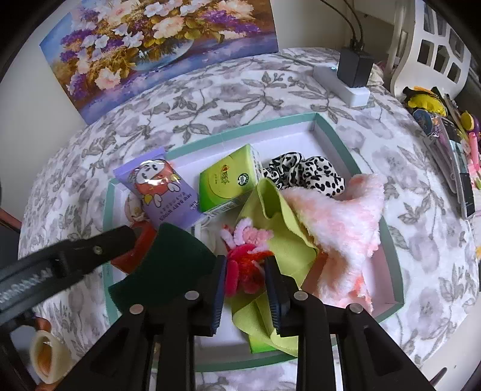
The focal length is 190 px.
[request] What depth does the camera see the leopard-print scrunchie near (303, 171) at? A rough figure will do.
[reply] 15 centimeters
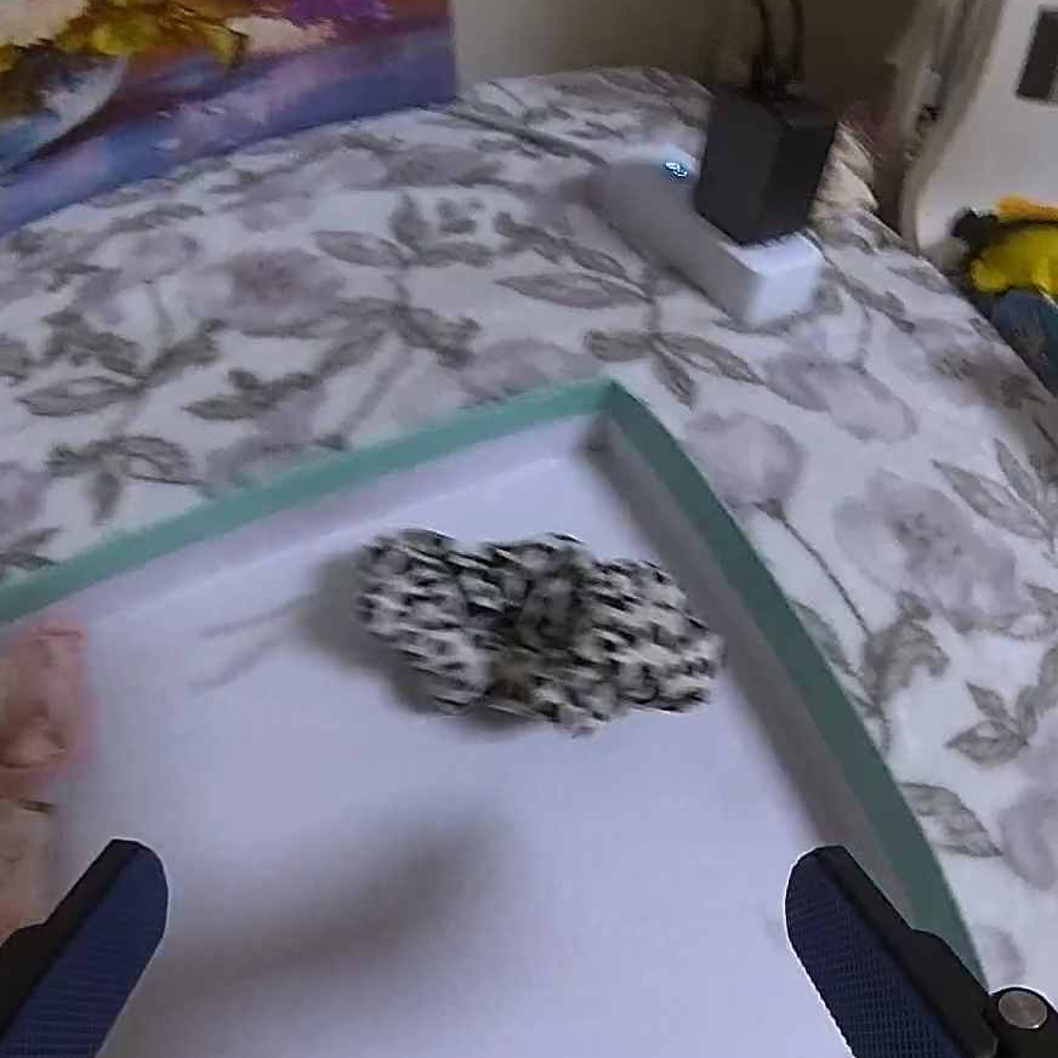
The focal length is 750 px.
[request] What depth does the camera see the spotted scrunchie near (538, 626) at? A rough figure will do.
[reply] 19 centimeters
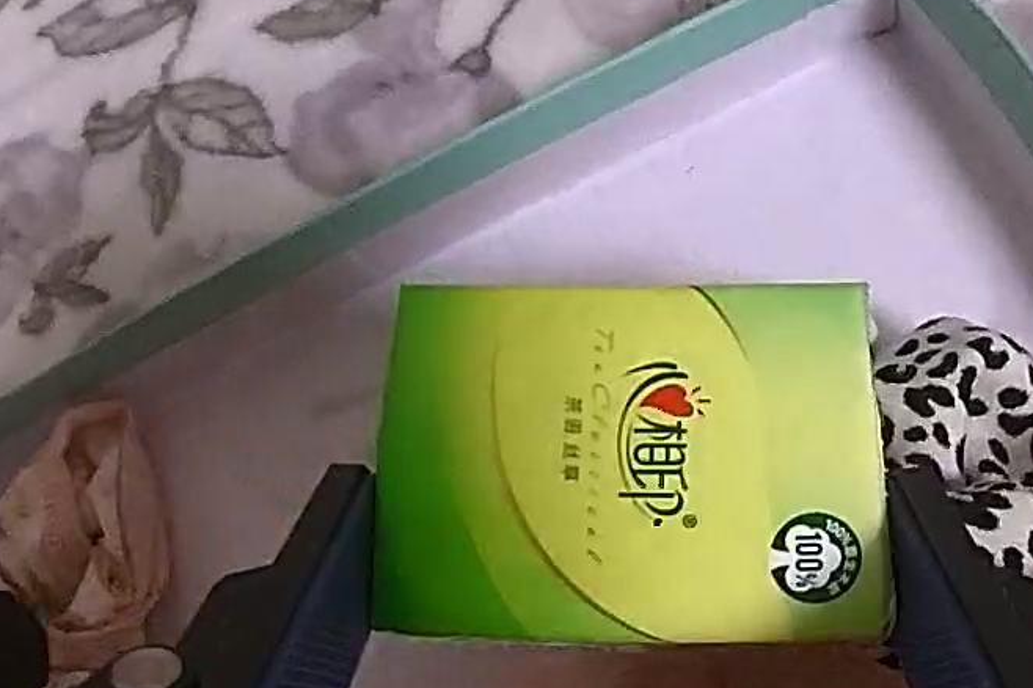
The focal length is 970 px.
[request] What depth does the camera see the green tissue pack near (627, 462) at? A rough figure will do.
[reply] 11 centimeters
